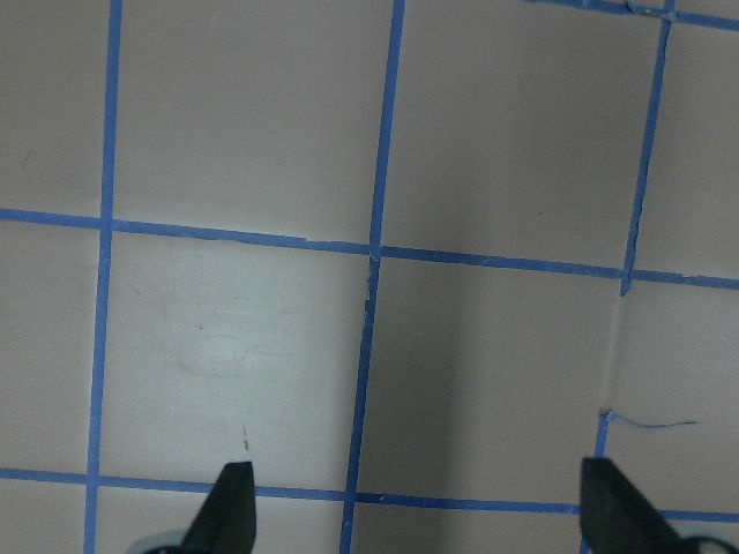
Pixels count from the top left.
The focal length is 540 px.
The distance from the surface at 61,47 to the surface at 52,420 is 33.0 cm.
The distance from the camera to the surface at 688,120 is 49.7 cm.
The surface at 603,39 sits 48.3 cm from the camera.
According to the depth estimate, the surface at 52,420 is 49.0 cm from the camera.
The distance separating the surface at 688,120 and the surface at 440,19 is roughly 24.9 cm.
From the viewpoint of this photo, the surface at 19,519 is 49.8 cm away.
